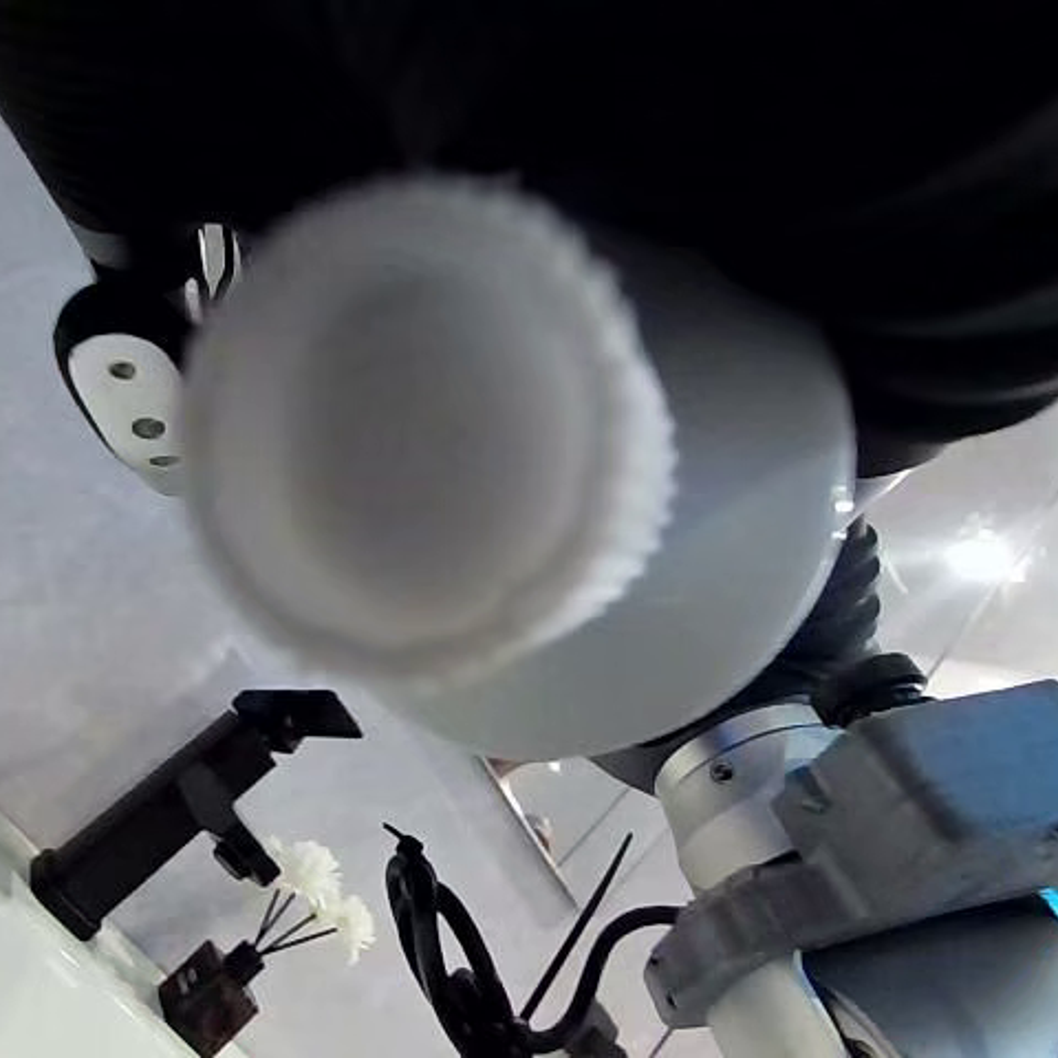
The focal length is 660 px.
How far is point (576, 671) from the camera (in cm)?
6.5
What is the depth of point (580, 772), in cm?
63.7
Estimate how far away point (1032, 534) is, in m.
0.99
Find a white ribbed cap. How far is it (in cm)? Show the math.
Pixel: (428, 428)
Edges: (321, 202), (510, 658)
Apparent size = sqrt((510 - 321)**2 + (658 - 202)**2) = 494 px
Actual size ~ 4.5 cm
Distance = focal length * actual size / apparent size = 660 * 4.5 / 494 = 6.0 cm
